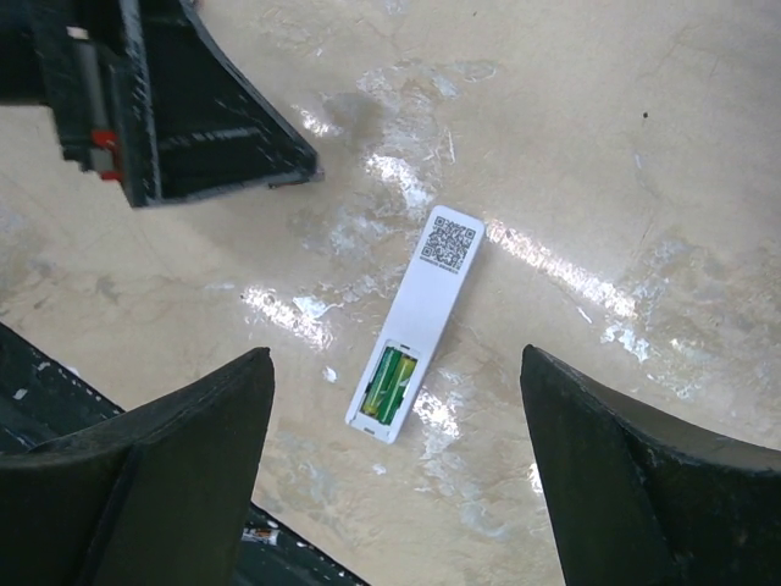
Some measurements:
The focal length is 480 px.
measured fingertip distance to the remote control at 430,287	146 millimetres
